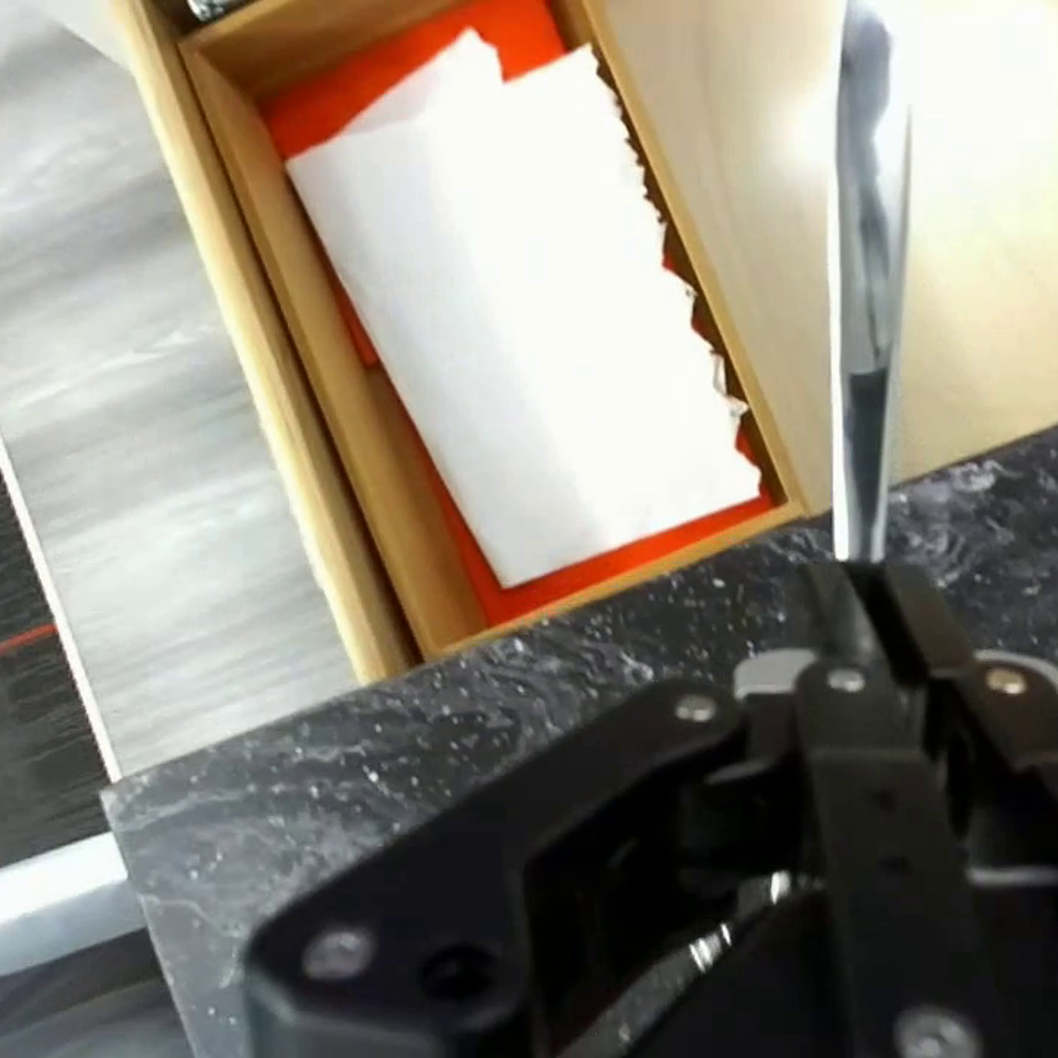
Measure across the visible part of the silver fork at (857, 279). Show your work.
Physical size ~ 1.1 cm
Endpoints: (829, 278), (904, 282)
Size in pixels = sqrt((904 - 829)**2 + (282 - 278)**2) = 75 px
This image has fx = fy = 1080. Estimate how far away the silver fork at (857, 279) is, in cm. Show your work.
Distance from the camera = focal length * physical size / size in pixels = 1080 * 1.1 / 75 = 15.8 cm
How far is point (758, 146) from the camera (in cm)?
45.0
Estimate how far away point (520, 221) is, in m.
0.435
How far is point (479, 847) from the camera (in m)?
0.097
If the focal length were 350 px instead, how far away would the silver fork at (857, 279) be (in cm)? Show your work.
Distance from the camera = focal length * physical size / size in pixels = 350 * 1.1 / 75 = 5.1 cm
